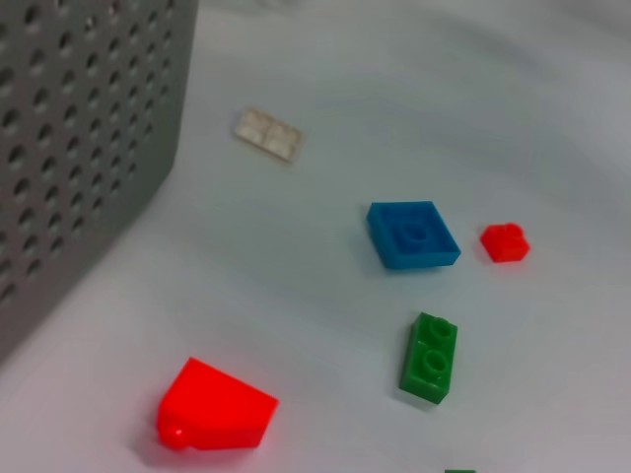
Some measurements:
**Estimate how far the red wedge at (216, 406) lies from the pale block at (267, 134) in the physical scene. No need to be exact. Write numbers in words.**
One hundred fifty millimetres

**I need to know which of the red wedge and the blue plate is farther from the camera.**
The blue plate

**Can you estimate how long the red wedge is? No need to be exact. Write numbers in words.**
Thirty-three millimetres

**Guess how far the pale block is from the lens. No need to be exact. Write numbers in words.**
Two hundred ninety-one millimetres

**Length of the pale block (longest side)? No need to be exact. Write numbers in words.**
Thirty-three millimetres

